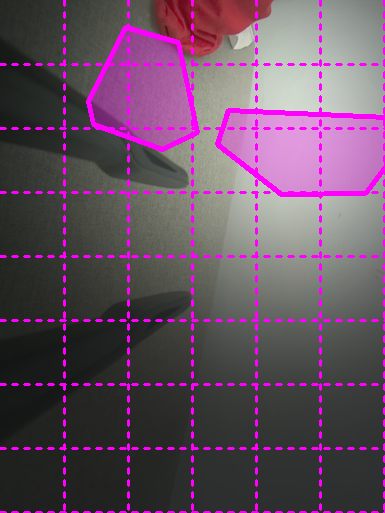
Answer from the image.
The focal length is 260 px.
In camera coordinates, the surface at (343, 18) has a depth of 21.5 in.
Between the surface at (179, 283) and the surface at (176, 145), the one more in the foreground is the surface at (176, 145).
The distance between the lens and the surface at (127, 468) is 13.8 in.
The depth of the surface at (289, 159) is 23.8 in.
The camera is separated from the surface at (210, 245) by 16.8 in.
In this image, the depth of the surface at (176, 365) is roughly 16.0 in.
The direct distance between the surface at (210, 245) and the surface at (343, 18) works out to 24.7 in.
